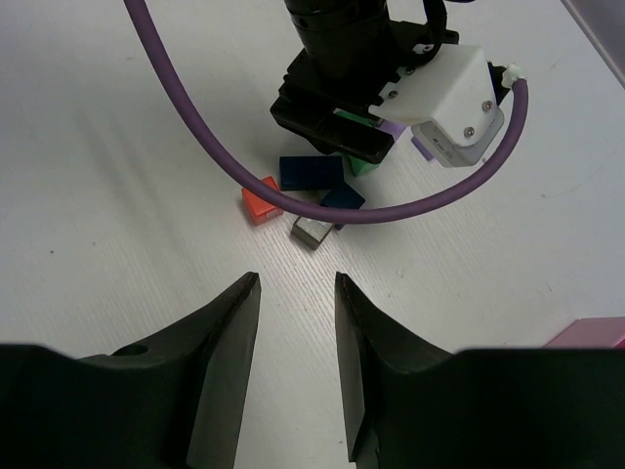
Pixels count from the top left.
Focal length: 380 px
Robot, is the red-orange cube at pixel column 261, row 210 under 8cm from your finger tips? No.
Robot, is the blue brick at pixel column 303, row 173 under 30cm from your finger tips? Yes.
